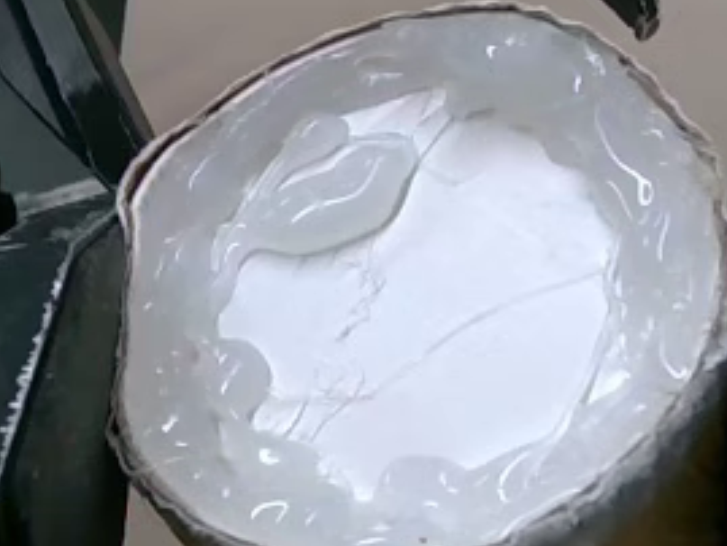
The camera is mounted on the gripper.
The photo places the spot at (598,312) at a depth of 0.09 meters.
Relative to the camera, the spot at (663,477) sits at a depth of 0.08 meters.
Relative to the camera, the spot at (393,52) sits at a depth of 0.11 meters.
The straight-line distance between the spot at (598,312) and the spot at (393,52) is 0.04 meters.
